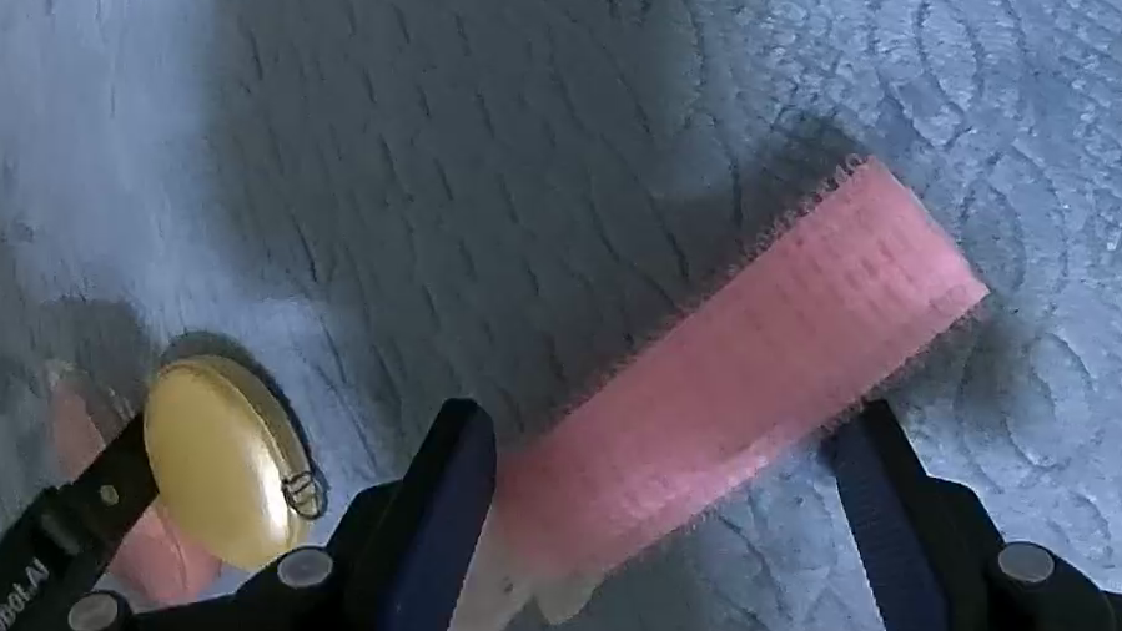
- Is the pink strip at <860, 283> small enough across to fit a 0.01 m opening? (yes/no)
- No
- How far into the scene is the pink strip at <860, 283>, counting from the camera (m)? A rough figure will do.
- 0.10 m, roughly.
